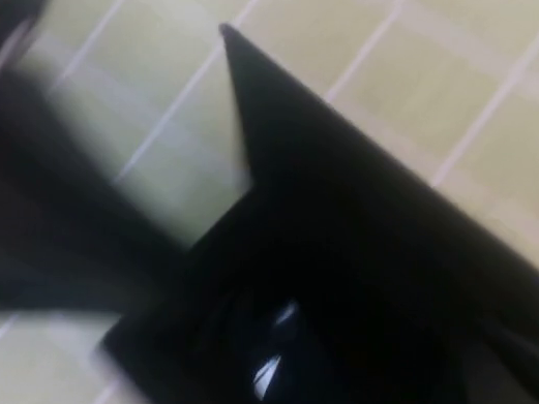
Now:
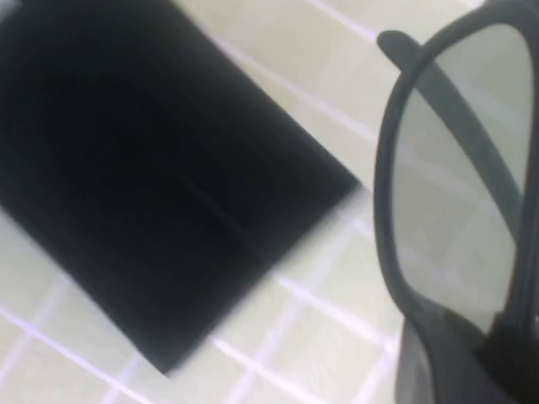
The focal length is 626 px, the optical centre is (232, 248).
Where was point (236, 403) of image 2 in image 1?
out of view
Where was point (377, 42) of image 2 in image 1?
out of view
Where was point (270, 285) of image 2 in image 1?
out of view
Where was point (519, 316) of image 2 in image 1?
on the gripper
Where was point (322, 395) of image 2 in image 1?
out of view
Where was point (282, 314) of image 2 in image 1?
out of view
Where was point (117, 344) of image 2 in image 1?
out of view
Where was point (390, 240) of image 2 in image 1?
out of view
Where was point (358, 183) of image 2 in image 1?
out of view
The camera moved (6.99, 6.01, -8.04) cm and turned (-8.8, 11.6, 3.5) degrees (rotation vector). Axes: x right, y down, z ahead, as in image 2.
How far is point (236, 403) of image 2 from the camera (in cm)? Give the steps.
Match in image 1: out of view, so can't triangulate
Estimated depth ≈ 29.0 cm
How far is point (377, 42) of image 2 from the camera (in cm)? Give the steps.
Match in image 1: out of view, so can't triangulate
Estimated depth ≈ 30.4 cm
